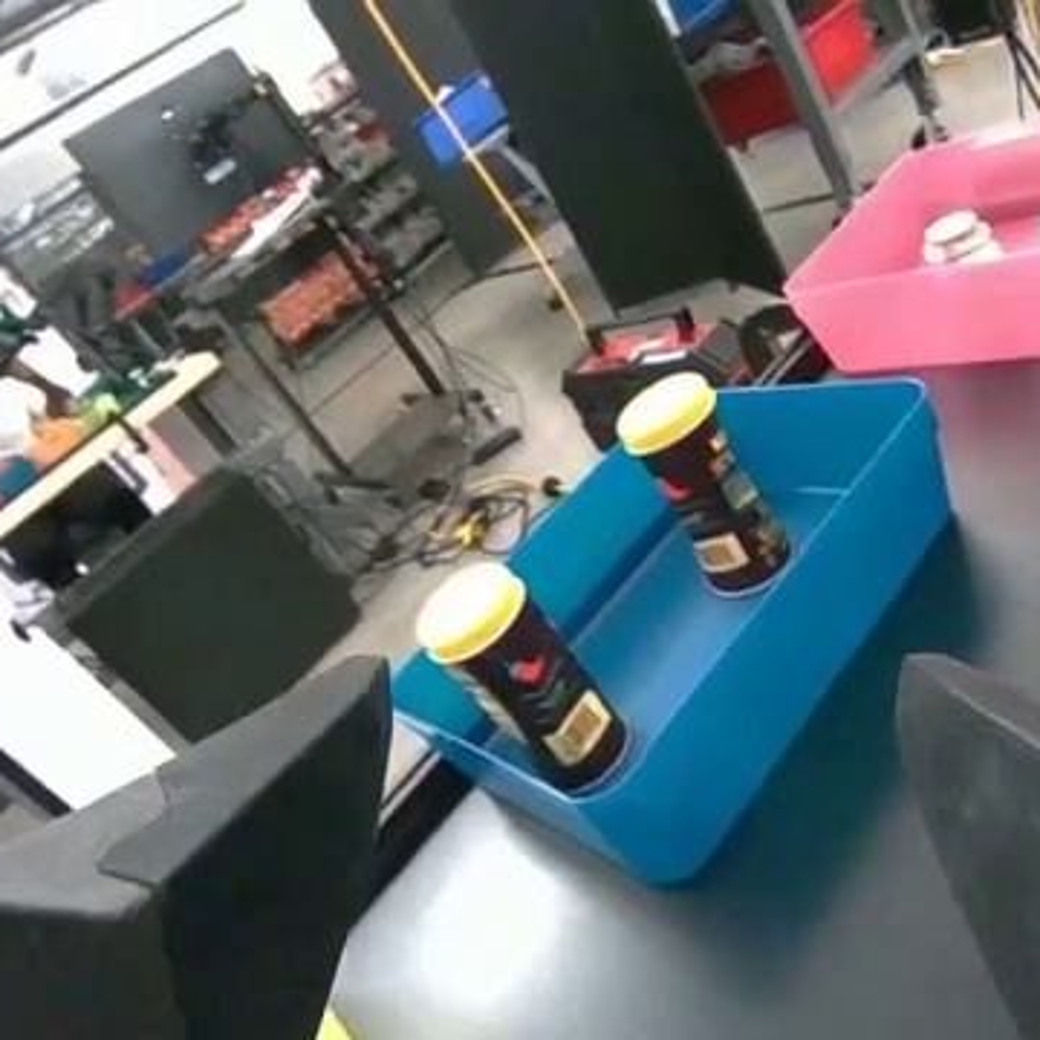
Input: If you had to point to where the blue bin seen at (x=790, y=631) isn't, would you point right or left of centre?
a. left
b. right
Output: a.
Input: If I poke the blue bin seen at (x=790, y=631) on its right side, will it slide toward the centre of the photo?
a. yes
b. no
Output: a.
